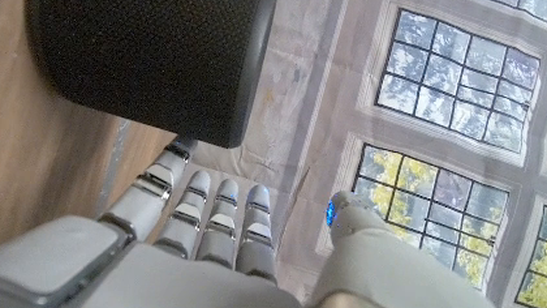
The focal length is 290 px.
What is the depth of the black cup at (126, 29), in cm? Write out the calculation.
Real size ≈ 10.2 cm
Opposite edges: (25, 3), (260, 65)
Apparent size = √((260 − 25)² + (65 − 3)²) = 243 px
Depth = focal length × real size / apparent size = 290 × 10.2 / 243 = 12.2 cm
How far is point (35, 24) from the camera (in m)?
0.125
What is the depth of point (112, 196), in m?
0.252
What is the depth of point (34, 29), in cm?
12.6
